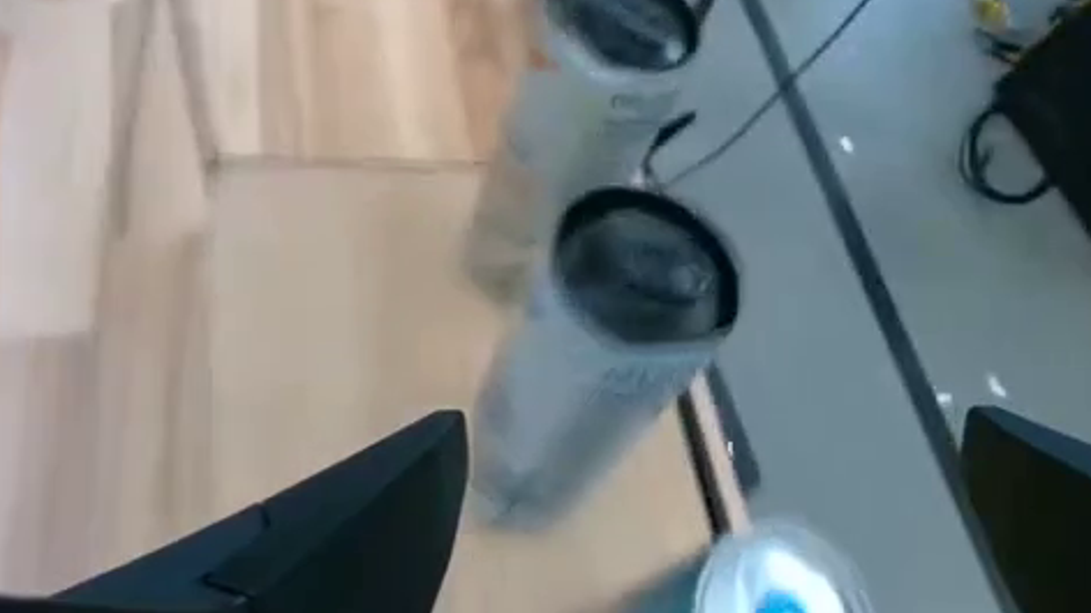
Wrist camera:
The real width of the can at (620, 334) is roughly 5 centimetres.
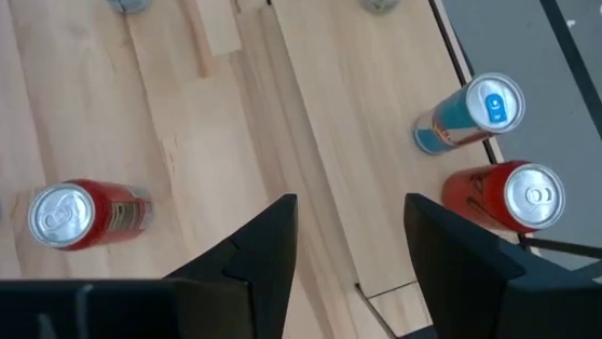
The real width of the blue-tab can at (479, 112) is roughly 5 centimetres.
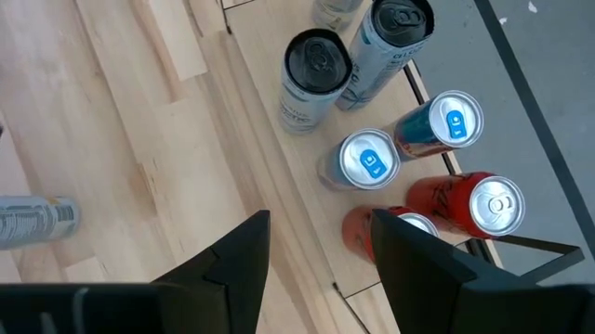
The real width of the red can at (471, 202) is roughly 6 centimetres.
